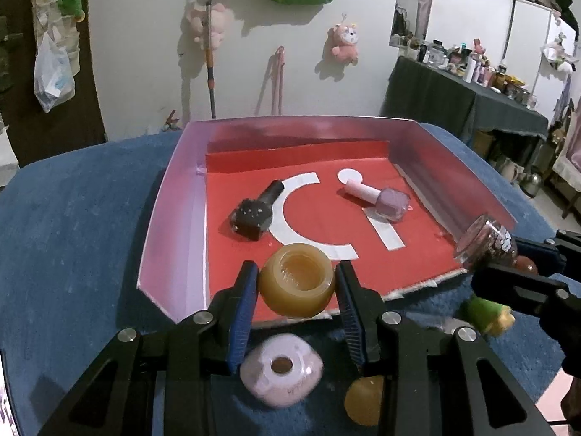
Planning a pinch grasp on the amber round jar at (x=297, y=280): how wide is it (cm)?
3.3cm.

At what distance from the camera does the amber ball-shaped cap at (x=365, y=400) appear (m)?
0.119m.

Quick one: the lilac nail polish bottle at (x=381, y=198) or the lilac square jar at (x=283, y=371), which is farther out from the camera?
The lilac nail polish bottle.

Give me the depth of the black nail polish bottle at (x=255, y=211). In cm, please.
24.5cm.

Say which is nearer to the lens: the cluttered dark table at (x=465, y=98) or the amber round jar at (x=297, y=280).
The amber round jar.

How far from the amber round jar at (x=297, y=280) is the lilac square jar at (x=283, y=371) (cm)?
7.3cm.

